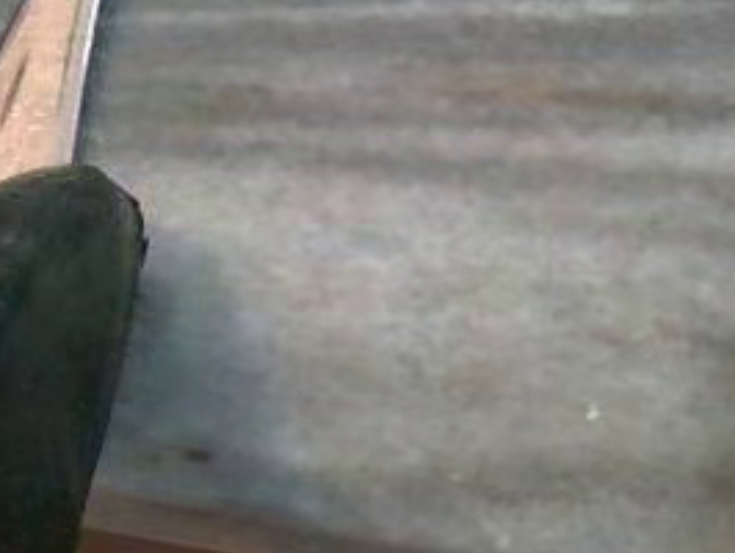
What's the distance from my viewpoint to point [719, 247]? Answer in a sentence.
It's 104 mm away.
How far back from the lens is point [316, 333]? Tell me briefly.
About 102 mm.
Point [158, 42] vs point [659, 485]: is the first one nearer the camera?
Nope.
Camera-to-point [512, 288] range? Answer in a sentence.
It's 104 mm away.
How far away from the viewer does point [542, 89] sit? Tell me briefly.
114 mm or so.
